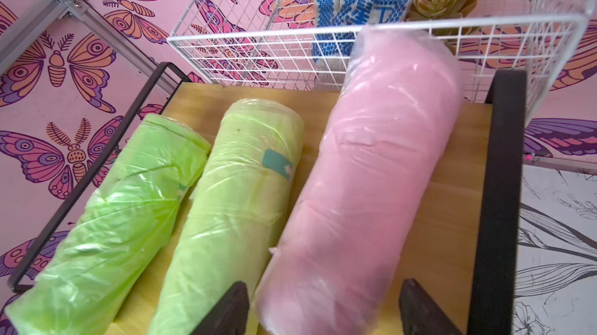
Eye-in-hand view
Operator: In gripper coordinates, how is the pink roll at x=326, y=282 offset from the fingertips?
Robot: 0.0 centimeters right; 1.7 centimeters up; 0.7 centimeters back
Operator: In gripper coordinates, how is the green roll at x=62, y=315 offset from the fingertips?
Robot: 13.3 centimeters left; 3.5 centimeters down; 1.4 centimeters forward
